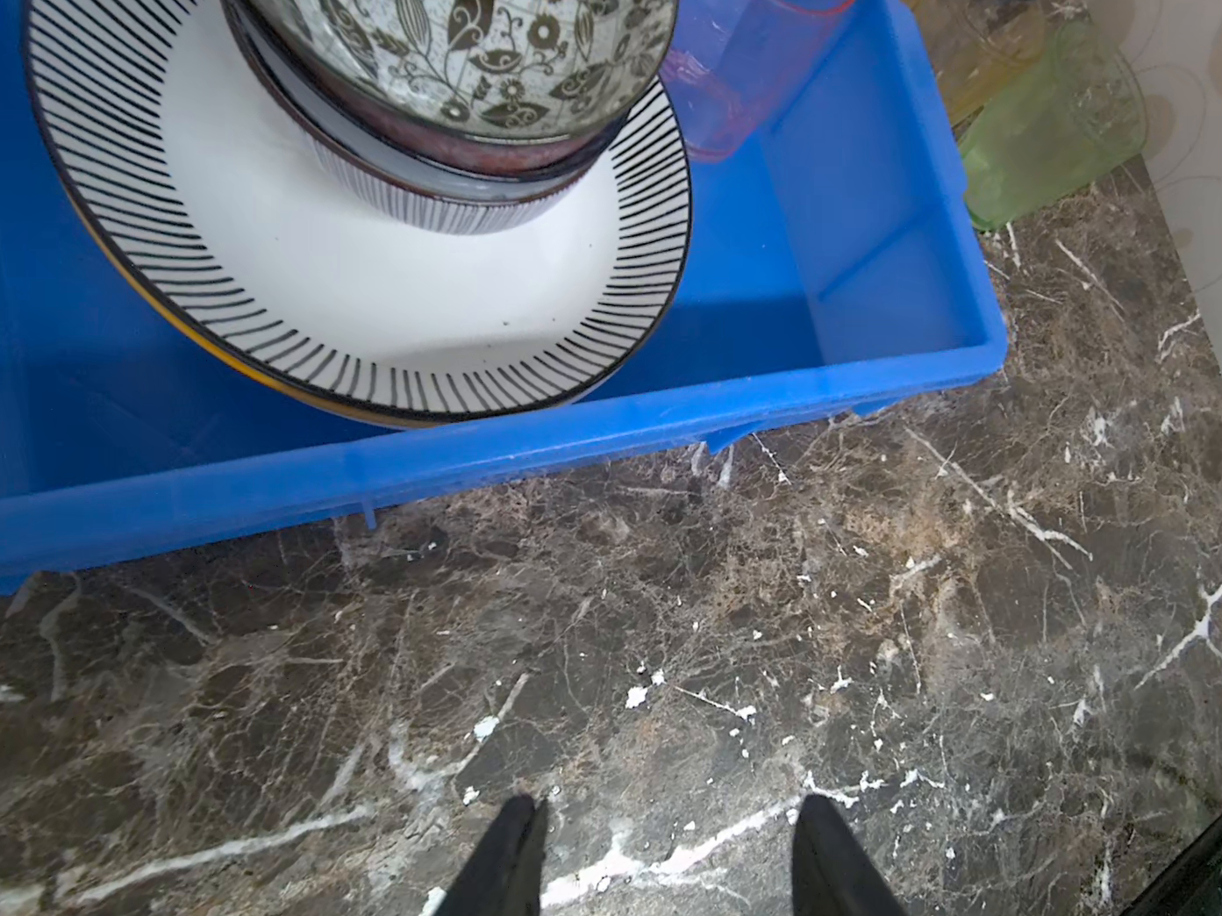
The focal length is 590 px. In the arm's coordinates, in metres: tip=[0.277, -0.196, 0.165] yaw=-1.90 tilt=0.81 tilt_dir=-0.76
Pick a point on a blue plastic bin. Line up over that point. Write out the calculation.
Blue plastic bin: at (45, 440)
Going straight down, the gripper lands at: (502, 734)
Error right in the picture ~ -0.152 m
Error up in the picture ~ 0.093 m
Picture right, in the arm's axes = (cos(yaw), sin(yaw)) = (cos(-1.90), sin(-1.90)) = (-0.323, -0.946)
Picture up, in the arm's axes = (-sin(yaw), cos(yaw)) = (0.946, -0.323)
Move = error right * picture right + error up * picture up = -0.152 * (-0.323, -0.946) + 0.093 * (0.946, -0.323) = (0.137, 0.114) m
Goal = tip + move = (0.277, -0.196) + (0.137, 0.114) = (0.414, -0.082) m
Length of the move = sqrt(0.137**2 + 0.114**2) = 0.178 m
Lined up before moving (within 0.02 m)? 0.178 >= 0.02, so no
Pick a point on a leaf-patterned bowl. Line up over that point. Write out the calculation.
Leaf-patterned bowl: at (483, 67)
Going straight down, the gripper lands at: (502, 734)
Error right in the picture ~ -0.032 m
Error up in the picture ~ 0.206 m
Picture right, in the arm's axes = (cos(yaw), sin(yaw)) = (cos(-1.90), sin(-1.90)) = (-0.323, -0.946)
Picture up, in the arm's axes = (-sin(yaw), cos(yaw)) = (0.946, -0.323)
Move = error right * picture right + error up * picture up = -0.032 * (-0.323, -0.946) + 0.206 * (0.946, -0.323) = (0.205, -0.036) m
Goal = tip + move = (0.277, -0.196) + (0.205, -0.036) = (0.482, -0.232) m
Length of the move = sqrt(0.205**2 + (-0.036)**2) = 0.208 m
Lined up before moving (within 0.02 m)? 0.208 >= 0.02, so no
